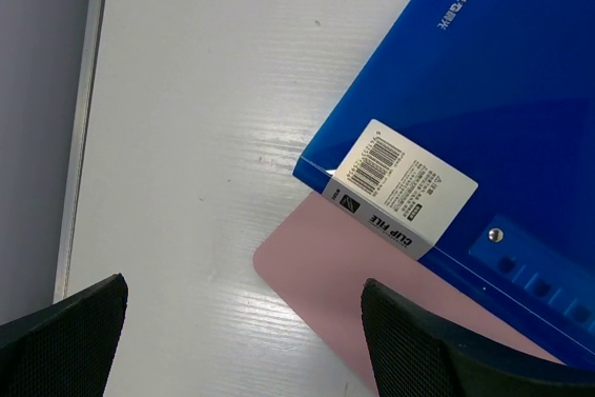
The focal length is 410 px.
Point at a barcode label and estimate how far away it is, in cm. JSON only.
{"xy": [376, 163], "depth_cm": 23.8}
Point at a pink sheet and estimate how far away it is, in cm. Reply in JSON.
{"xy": [317, 259], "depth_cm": 26.1}
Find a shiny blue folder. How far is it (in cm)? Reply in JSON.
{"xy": [481, 74], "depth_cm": 23.3}
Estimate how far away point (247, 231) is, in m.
0.269
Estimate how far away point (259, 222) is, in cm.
26.8
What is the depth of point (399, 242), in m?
0.245
